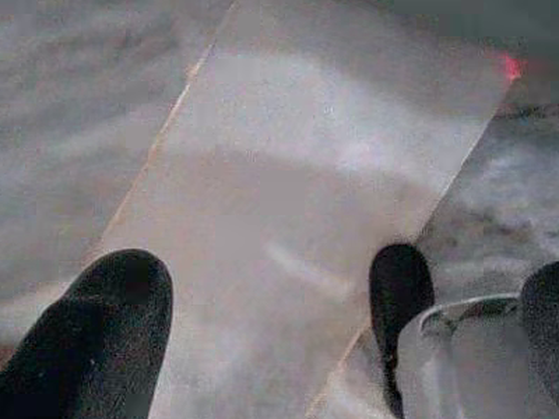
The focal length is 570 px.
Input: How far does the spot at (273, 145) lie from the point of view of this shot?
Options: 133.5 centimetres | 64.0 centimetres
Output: 64.0 centimetres
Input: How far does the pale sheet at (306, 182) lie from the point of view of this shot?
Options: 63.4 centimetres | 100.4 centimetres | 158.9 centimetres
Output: 63.4 centimetres
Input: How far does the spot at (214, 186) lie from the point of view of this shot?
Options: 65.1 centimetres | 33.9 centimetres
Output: 65.1 centimetres
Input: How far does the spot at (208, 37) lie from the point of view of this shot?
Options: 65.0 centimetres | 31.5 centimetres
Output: 65.0 centimetres
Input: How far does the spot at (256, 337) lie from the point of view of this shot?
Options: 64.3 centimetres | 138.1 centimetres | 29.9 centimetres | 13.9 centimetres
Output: 64.3 centimetres
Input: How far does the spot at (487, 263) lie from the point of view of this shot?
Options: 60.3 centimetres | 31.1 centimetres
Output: 60.3 centimetres
